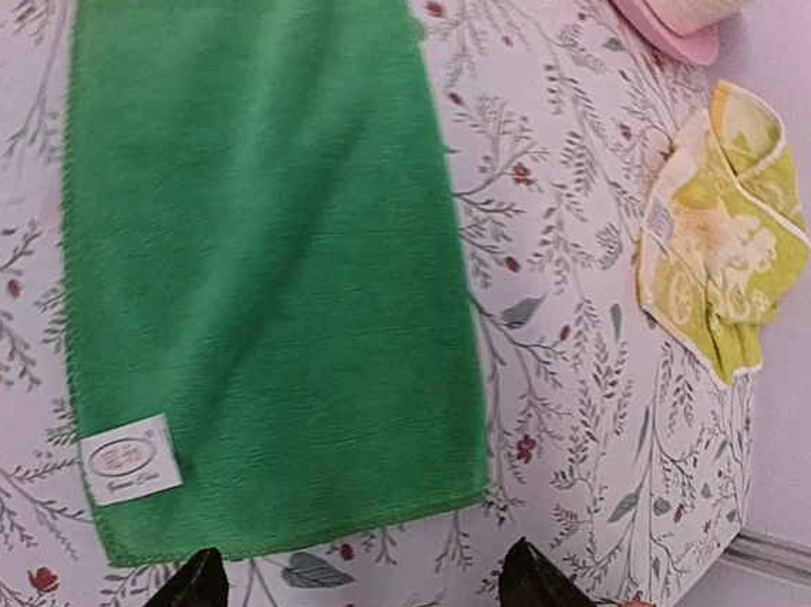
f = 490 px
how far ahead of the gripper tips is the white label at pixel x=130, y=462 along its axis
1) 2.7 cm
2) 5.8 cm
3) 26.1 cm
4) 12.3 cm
2
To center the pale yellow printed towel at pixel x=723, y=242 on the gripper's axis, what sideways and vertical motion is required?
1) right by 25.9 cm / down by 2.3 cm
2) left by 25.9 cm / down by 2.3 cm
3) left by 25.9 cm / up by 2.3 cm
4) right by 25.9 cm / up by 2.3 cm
4
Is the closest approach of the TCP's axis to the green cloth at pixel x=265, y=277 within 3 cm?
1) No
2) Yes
1
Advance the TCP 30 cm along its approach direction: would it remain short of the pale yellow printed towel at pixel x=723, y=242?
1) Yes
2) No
2
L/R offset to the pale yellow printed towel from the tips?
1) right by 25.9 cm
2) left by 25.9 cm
1
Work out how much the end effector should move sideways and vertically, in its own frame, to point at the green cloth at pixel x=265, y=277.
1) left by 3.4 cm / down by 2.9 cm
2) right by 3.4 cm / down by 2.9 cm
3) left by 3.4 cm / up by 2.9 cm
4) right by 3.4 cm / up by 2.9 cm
3
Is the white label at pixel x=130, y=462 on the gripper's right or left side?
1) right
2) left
2
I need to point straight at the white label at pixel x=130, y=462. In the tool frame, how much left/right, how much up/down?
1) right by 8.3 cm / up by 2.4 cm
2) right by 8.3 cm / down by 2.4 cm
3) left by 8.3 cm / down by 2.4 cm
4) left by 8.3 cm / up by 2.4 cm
3
